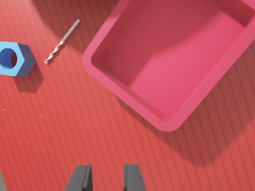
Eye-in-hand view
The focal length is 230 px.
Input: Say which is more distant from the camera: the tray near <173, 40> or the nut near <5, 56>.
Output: the nut
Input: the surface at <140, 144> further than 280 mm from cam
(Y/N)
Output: N
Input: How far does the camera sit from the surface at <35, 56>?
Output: 238 mm
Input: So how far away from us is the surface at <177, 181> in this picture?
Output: 216 mm
